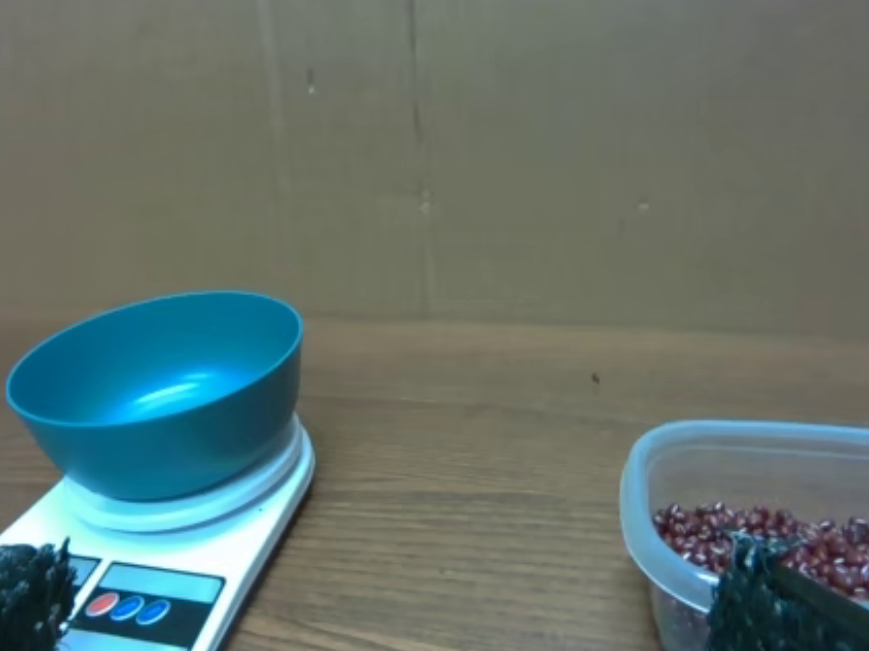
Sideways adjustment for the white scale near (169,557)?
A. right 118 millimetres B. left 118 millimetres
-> B
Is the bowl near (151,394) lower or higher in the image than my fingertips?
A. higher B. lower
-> A
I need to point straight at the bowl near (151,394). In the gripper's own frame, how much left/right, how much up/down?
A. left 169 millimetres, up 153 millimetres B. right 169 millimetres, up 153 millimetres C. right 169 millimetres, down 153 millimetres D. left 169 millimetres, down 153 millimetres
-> D
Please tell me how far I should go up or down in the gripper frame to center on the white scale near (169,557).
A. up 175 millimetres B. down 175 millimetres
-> B
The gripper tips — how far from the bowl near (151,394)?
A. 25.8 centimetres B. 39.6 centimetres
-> B
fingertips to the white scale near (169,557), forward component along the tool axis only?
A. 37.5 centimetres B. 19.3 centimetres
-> B
